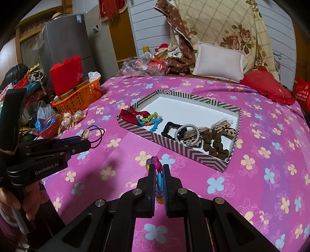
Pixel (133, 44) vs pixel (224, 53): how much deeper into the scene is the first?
37.2 cm
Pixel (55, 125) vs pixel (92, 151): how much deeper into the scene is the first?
9.3 cm
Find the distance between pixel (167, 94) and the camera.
45.5 cm
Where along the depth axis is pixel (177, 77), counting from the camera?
69.2 cm
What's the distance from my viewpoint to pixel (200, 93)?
46.4 cm
